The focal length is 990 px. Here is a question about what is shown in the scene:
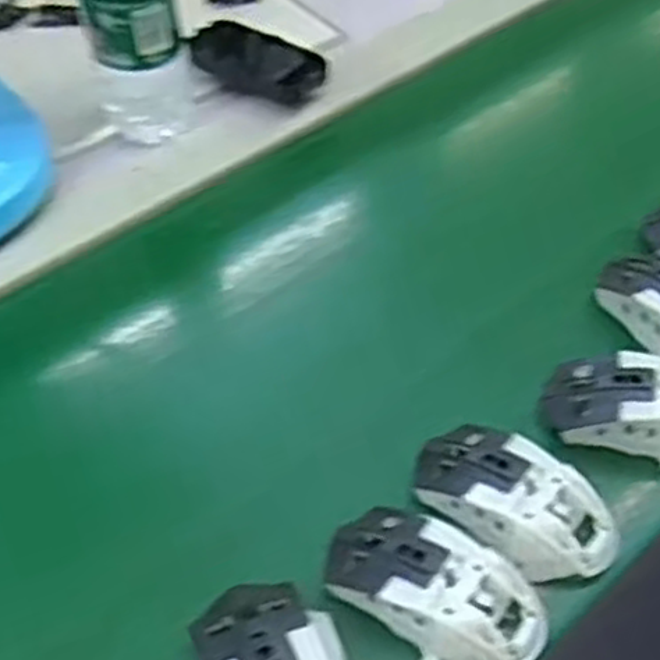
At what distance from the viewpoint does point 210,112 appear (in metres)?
0.779

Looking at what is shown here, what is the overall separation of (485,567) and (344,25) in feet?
1.756

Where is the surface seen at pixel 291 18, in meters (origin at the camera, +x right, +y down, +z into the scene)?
(-0.028, -0.255, 0.865)

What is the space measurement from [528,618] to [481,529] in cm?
5.5

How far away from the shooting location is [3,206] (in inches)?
26.67

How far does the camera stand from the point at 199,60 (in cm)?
80.5

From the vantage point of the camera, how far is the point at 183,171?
28.39 inches

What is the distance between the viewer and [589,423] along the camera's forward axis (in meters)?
0.554

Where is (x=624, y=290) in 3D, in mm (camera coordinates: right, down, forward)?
(190, -26, 629)

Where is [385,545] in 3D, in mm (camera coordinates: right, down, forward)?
(28, 108, 492)

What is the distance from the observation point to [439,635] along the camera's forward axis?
46.7 centimetres

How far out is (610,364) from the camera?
0.566m

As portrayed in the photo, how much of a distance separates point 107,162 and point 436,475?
0.355 metres

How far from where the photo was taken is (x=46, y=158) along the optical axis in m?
0.713

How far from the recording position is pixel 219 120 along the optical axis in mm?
765
